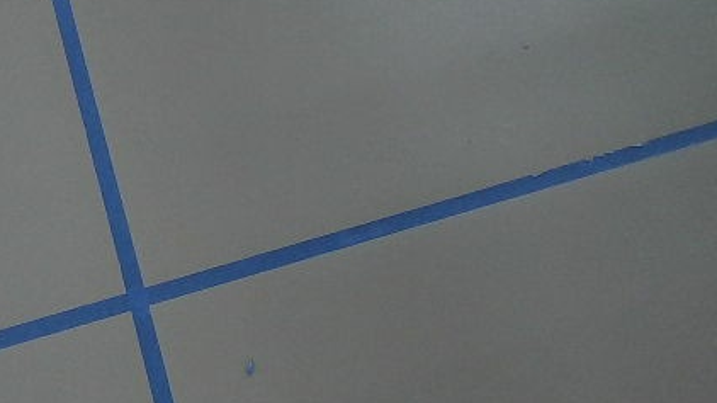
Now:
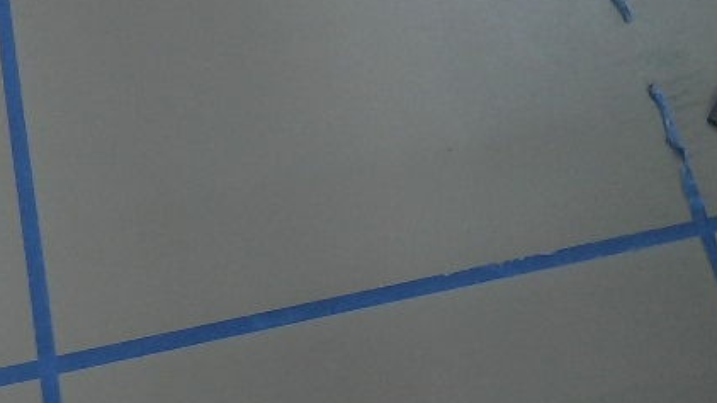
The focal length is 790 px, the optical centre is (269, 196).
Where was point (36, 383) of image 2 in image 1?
[127, 316]
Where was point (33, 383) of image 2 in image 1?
[124, 316]
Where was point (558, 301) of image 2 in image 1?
[653, 193]
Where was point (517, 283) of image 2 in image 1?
[609, 177]
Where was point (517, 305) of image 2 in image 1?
[611, 200]
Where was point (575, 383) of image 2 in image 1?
[678, 274]
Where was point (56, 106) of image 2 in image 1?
[116, 36]
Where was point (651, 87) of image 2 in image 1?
out of view
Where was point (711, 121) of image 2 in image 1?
out of view
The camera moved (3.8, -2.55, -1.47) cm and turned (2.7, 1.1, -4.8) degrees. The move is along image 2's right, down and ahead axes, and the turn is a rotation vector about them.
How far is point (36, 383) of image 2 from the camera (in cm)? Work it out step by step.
Match in image 1: (127, 316)
Lens distortion: small
Without the rotation = (127, 316) rotated by (-2.7, -1.1, 4.8) degrees = (99, 342)
Parallax in x = 99 - 36 = 63 px
Pixels from centre = 99 - 269 = -170 px
Depth = (focal length · move right - pixels from centre · move ahead) / parallax = (790 · 3.8 - (-170) · (-1.47)) / 63 = (3002 - 249.9) / 63 = 2752.1 / 63 = 43.7 cm
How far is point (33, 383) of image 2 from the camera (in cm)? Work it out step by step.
Match in image 1: (124, 316)
Lens distortion: small
Without the rotation = (124, 316) rotated by (-2.7, -1.1, 4.8) degrees = (96, 341)
Parallax in x = 96 - 33 = 63 px
Pixels from centre = 96 - 269 = -173 px
Depth = (focal length · move right - pixels from centre · move ahead) / parallax = (790 · 3.8 - (-173) · (-1.47)) / 63 = (3002 - 254.31) / 63 = 2747.69 / 63 = 43.6 cm
